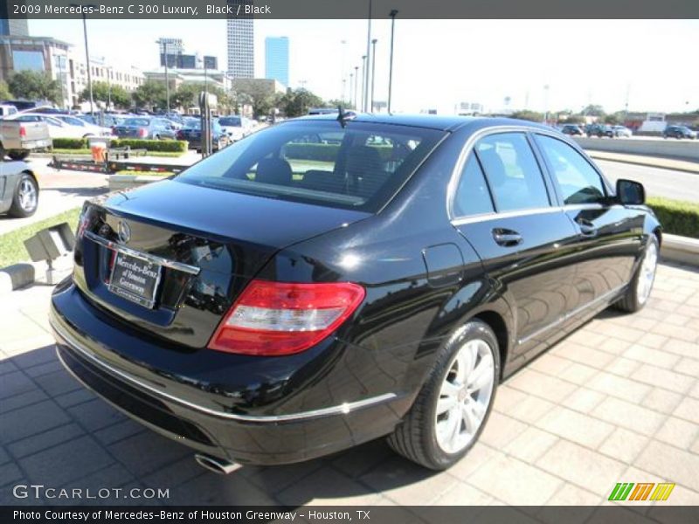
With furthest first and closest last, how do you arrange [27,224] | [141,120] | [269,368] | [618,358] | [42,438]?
[141,120] > [27,224] > [618,358] > [42,438] > [269,368]

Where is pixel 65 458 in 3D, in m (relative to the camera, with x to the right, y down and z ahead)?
(-1.40, 0.97, 2.80)

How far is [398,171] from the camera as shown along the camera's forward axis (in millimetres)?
2691

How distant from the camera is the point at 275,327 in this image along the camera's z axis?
80.8 inches

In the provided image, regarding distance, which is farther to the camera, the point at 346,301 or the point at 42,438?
the point at 42,438

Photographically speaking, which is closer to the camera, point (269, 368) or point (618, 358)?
point (269, 368)

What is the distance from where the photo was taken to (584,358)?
4320 millimetres

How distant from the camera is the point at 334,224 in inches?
91.1

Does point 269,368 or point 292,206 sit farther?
point 292,206

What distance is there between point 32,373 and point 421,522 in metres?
2.67

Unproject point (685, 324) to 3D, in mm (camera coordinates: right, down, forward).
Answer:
(3074, 572, 5180)

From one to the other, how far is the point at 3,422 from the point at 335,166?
228 centimetres

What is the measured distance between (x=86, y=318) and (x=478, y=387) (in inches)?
76.1

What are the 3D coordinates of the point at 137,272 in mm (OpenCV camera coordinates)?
(-902, 47, 2410)

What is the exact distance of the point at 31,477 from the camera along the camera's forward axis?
8.68ft

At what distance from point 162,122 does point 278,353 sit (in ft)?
111

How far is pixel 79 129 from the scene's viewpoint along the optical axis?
29203mm

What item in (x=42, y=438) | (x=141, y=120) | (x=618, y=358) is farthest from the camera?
(x=141, y=120)

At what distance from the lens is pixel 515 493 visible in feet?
8.80

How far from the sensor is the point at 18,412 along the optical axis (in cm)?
319

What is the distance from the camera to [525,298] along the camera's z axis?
3172 millimetres

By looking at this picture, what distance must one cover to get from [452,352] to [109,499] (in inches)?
65.8

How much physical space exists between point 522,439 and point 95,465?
2.23 metres
